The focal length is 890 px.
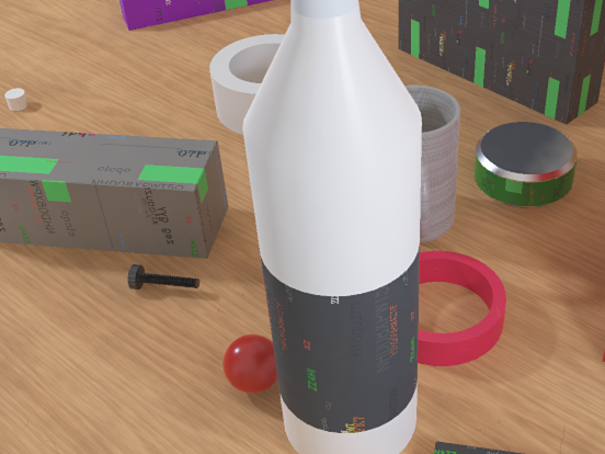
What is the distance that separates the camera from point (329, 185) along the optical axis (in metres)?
0.408

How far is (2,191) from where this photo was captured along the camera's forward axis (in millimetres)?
712

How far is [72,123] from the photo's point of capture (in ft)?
2.904

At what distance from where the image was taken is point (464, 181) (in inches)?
30.32

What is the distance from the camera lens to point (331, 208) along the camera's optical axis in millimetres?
417

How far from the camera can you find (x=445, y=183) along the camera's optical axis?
0.685 m

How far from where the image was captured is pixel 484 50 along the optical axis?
0.858 metres

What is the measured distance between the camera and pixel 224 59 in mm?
864

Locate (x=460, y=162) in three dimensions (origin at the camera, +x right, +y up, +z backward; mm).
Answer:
(142, 58, -791)

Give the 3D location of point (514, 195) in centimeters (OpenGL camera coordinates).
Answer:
(17.5, 2.6, -72.7)

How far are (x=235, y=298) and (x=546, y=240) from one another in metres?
0.252

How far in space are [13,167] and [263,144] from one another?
0.362 meters

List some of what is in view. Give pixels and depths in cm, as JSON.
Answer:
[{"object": "can", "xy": [525, 165], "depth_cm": 72.4}, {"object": "bottle", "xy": [338, 225], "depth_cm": 42.3}, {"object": "box", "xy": [95, 191], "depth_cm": 69.2}]
